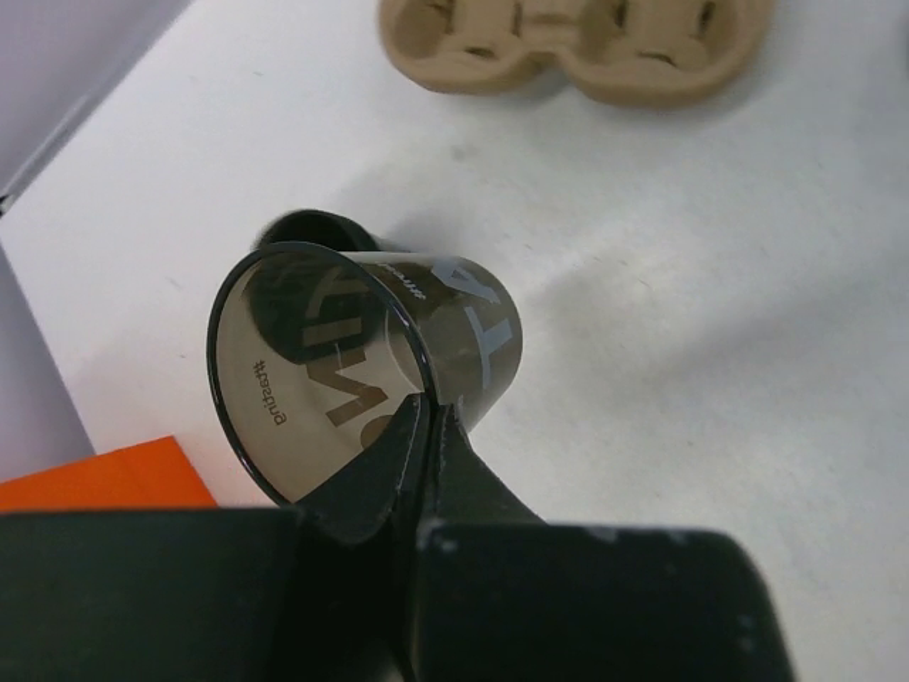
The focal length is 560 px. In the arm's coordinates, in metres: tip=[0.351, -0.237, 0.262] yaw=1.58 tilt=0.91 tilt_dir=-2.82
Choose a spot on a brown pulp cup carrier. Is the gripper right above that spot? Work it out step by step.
Brown pulp cup carrier: pixel (500, 43)
Going straight down, the gripper lands at: (473, 397)
Gap right in the picture: about -0.045 m, after correcting for the viewing angle (in raw pixels, the point is right of the landing spot)
Gap up in the picture: about 0.195 m
Picture right, in the arm's axes = (cos(yaw), sin(yaw)) = (cos(1.58), sin(1.58)) = (-0.009, 1.000)
Picture up, in the arm's axes = (-sin(yaw), cos(yaw)) = (-1.000, -0.009)
Move = gap right * picture right + gap up * picture up = -0.045 * (-0.009, 1.000) + 0.195 * (-1.000, -0.009) = (-0.195, -0.047) m
Target = tip + move = (0.351, -0.237) + (-0.195, -0.047) = (0.156, -0.284) m
Distance to move = sqrt((-0.195)^2 + (-0.047)^2) = 0.201 m
Lined up (within 0.02 m)? 0.201 >= 0.02, so no
